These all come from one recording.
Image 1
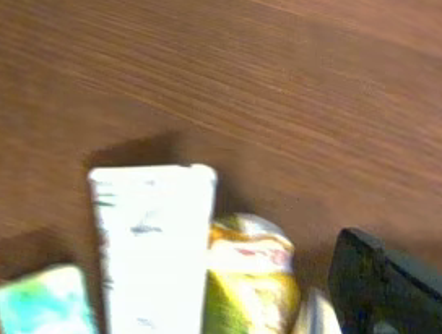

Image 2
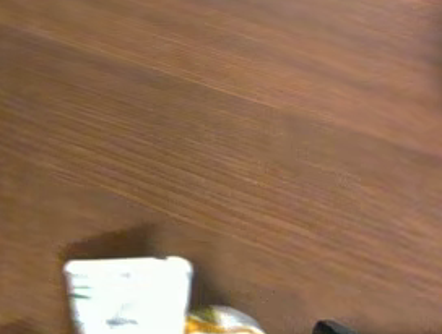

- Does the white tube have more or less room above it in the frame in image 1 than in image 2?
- Less
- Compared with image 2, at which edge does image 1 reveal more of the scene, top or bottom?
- Bottom
